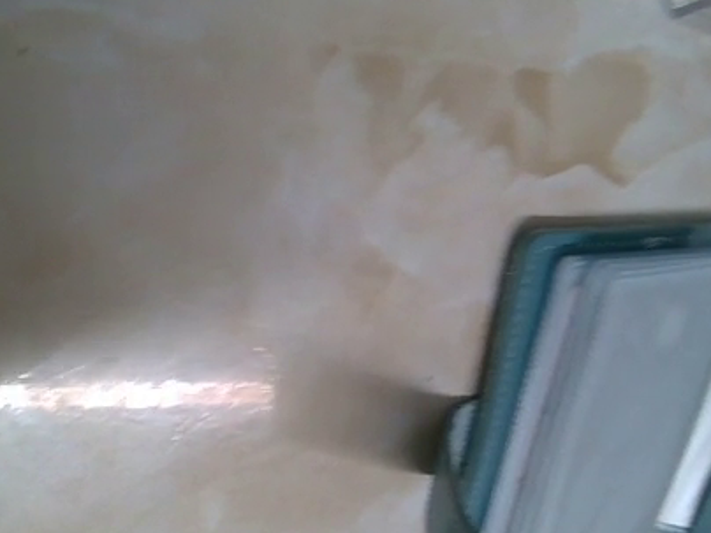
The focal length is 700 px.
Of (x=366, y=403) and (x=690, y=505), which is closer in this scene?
(x=366, y=403)

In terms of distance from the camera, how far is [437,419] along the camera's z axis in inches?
6.40

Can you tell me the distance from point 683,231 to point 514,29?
3.04 inches

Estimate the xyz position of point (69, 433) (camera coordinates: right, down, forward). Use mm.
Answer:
(-49, 29, 113)

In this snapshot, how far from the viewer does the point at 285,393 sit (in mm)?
136

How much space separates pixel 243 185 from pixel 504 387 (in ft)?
0.267

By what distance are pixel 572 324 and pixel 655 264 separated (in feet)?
0.080

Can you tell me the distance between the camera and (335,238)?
0.129m

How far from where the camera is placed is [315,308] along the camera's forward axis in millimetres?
133

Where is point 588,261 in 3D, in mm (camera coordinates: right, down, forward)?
(50, -1, 157)

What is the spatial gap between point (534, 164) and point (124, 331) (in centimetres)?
9.0

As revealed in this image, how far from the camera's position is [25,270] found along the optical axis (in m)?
0.100

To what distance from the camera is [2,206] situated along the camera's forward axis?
0.096 metres

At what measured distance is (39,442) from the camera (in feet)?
0.363

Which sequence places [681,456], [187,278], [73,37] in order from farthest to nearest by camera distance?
[681,456], [187,278], [73,37]

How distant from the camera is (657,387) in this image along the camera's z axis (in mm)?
183

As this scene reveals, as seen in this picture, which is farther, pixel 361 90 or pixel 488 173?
pixel 488 173

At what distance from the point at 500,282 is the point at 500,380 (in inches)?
0.89

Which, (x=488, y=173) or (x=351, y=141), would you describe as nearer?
(x=351, y=141)

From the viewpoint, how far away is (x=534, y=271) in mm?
156

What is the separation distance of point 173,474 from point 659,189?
0.131 m

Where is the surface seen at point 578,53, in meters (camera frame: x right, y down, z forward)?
(0.044, -0.042, 0.146)

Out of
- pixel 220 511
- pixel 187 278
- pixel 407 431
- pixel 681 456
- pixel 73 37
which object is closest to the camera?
pixel 73 37
